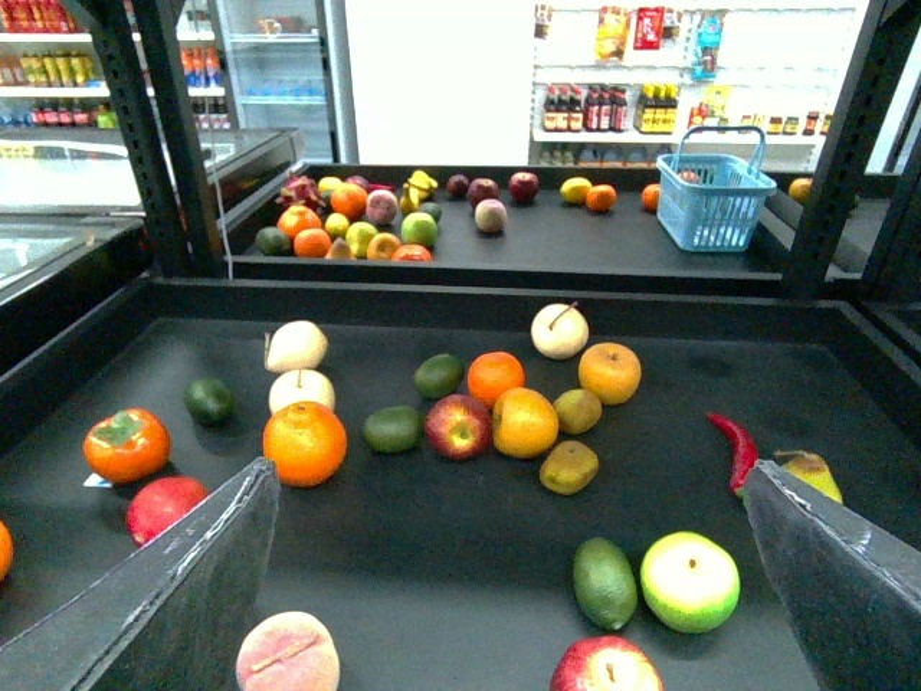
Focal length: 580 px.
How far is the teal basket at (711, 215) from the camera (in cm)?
143.2
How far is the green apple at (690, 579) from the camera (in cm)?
53.7
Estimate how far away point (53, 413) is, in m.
0.808
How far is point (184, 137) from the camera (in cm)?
97.5
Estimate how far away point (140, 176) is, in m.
0.983
